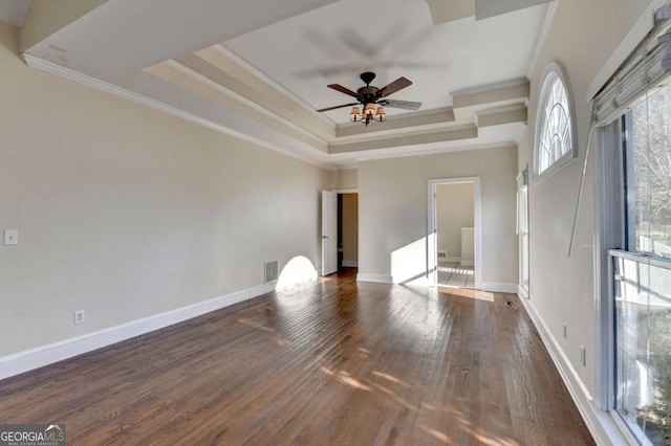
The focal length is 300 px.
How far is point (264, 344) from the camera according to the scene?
10.3 ft

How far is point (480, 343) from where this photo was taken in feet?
10.3

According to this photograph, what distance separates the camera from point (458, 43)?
3.12 meters

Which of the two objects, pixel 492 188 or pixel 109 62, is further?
pixel 492 188

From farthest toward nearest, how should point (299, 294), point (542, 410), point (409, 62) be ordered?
point (299, 294) → point (409, 62) → point (542, 410)

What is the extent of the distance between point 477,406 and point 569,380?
801 millimetres

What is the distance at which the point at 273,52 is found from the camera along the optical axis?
129 inches

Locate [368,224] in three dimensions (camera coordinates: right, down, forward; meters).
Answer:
(0.72, 0.03, 6.53)

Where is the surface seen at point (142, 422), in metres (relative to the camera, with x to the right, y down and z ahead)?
(-1.24, 1.28, 1.92)

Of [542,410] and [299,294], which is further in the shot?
[299,294]

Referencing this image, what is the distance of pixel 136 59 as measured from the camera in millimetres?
2611

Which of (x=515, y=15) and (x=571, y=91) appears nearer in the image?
(x=571, y=91)

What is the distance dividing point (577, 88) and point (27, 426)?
14.0 feet

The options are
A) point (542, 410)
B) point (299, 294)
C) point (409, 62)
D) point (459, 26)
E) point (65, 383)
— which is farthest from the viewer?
point (299, 294)

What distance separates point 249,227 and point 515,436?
4.26 m

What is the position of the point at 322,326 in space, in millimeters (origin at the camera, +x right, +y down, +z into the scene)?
(-161, 1269, 3691)

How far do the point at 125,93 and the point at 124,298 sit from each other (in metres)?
2.22

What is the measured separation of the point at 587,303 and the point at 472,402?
3.33ft

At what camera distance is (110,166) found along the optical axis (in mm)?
3146

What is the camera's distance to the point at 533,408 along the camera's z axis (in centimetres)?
204

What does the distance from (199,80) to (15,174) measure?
1883mm

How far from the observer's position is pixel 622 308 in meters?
1.65

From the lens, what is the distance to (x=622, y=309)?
1.65 meters
